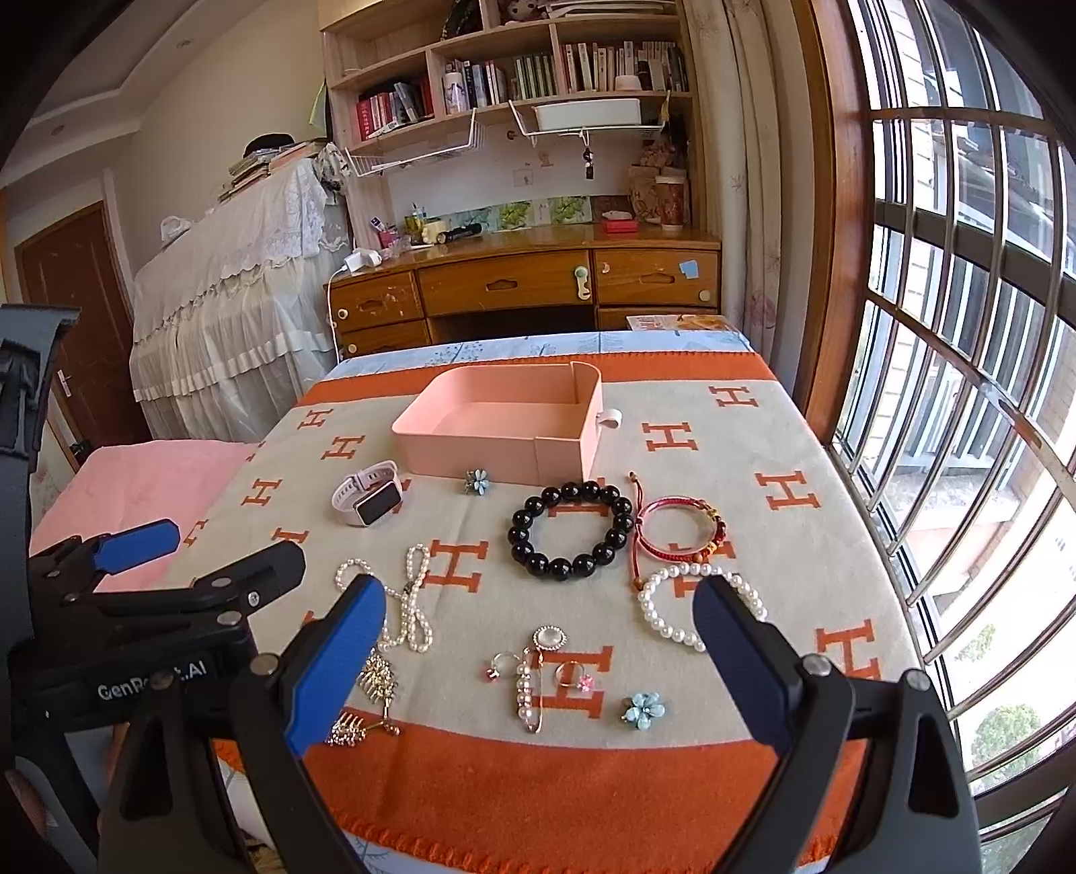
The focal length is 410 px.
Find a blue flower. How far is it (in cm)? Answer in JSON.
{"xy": [644, 705], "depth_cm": 17.8}
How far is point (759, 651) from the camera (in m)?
0.07
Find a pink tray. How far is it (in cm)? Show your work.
Pixel: (524, 423)
Edge pixels: (392, 428), (618, 421)
Size in the image = sqrt((618 - 392)^2 + (428 - 421)^2) = 226 px
Real size: about 20.5 cm
Distance from the camera = focal length * real size / size in the image = 410 * 20.5 / 226 = 37.2 cm
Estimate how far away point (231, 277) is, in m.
1.11
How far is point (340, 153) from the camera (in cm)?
98.1
